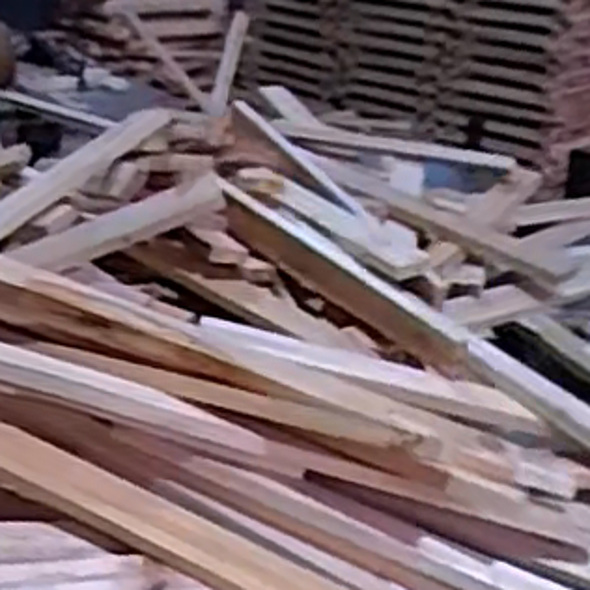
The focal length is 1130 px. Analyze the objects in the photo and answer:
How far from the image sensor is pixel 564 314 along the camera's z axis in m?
1.315

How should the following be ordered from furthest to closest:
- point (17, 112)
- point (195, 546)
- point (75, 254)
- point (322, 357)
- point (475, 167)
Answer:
1. point (17, 112)
2. point (475, 167)
3. point (75, 254)
4. point (322, 357)
5. point (195, 546)

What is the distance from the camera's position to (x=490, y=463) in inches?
33.89

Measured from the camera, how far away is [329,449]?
2.724ft

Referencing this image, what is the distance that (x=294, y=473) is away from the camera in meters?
0.848

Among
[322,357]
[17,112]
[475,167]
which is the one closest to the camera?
[322,357]

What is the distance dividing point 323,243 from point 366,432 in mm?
398

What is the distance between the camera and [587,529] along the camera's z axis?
2.934 ft

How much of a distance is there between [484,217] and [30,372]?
725mm

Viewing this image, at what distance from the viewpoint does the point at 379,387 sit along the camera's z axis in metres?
0.925

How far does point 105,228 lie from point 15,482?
322mm

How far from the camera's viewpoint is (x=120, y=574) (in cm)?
76.1

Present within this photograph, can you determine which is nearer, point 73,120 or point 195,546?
point 195,546

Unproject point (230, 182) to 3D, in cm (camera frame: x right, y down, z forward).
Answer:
(-6.6, -11.6, 116.5)

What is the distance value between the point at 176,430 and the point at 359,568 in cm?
16.8

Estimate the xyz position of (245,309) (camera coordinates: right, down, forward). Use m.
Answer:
(-0.048, 0.014, 1.100)

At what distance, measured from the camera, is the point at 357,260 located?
44.69 inches

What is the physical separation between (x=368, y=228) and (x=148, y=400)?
1.451 ft

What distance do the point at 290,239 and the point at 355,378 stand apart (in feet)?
0.935

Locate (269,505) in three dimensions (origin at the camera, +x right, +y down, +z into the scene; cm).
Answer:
(-1.9, 15.7, 84.1)

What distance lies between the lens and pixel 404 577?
813mm

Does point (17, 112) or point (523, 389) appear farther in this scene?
point (17, 112)

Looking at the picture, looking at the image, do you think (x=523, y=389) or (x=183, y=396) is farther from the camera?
(x=523, y=389)
